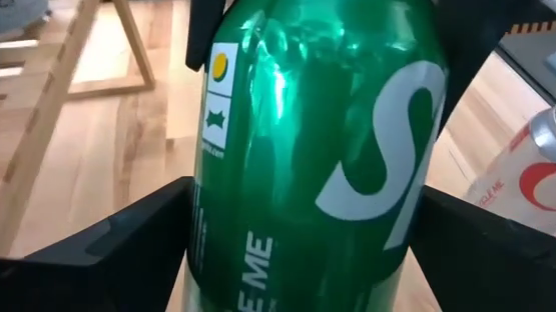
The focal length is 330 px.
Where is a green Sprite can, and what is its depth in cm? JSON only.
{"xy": [326, 83], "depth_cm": 6.4}
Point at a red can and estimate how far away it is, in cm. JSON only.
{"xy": [528, 188], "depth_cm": 22.5}
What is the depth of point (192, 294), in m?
0.088
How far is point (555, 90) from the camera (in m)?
0.397
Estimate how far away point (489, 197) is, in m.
0.259
